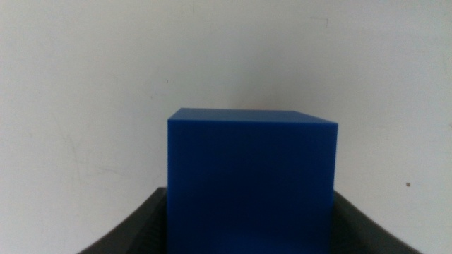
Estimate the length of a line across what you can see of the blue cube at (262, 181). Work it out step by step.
Actual size ≈ 5.4 cm
Opposite edges: (167, 181), (333, 182)
Size in pixels = √((333 - 167)² + (182 - 181)²) = 166 px
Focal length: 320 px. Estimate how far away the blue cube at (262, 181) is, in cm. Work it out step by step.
Depth = focal length × actual size / size in pixels = 320 × 5.4 / 166 = 10.4 cm
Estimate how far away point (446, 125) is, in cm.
26.5
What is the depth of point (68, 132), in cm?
27.2
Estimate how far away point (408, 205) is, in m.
0.264
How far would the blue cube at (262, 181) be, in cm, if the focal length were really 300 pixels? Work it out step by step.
Depth = focal length × actual size / size in pixels = 300 × 5.4 / 166 = 9.8 cm
